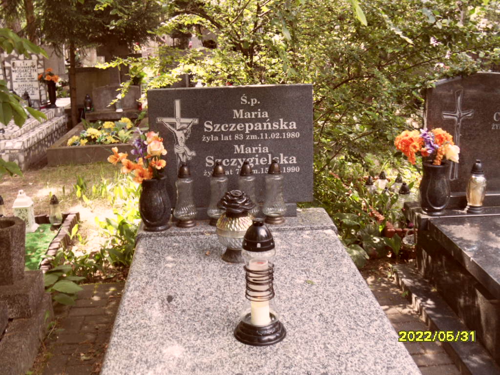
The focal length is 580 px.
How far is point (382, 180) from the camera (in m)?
5.419
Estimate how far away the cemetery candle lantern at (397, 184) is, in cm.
531.7
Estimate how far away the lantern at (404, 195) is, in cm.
471.3
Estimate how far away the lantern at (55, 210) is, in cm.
446.5
